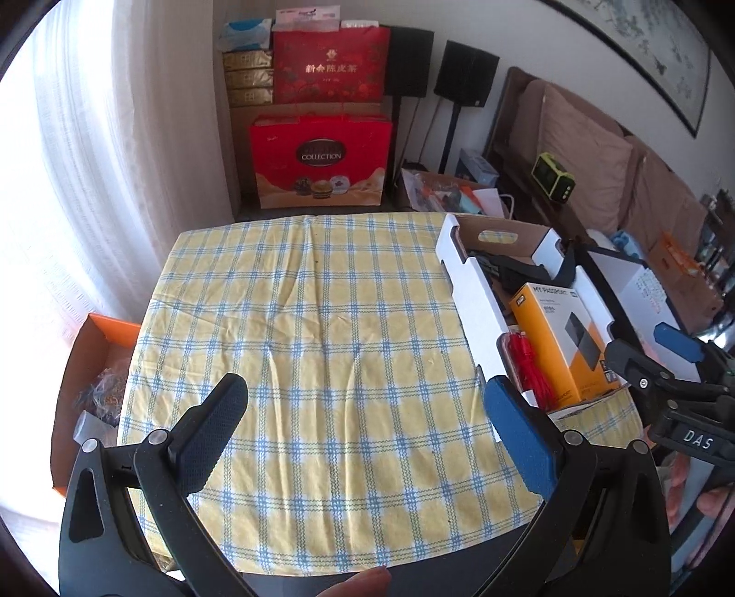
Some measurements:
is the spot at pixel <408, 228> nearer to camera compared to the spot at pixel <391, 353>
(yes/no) no
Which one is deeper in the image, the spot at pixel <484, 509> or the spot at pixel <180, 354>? Farther: the spot at pixel <180, 354>
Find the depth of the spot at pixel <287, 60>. Close to 48.1cm.
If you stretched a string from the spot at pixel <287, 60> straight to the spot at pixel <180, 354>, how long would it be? Best guess: 66.4cm.
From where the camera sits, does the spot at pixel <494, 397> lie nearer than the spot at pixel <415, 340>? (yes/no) yes
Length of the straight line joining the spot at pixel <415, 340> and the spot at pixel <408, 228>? approx 18.2cm
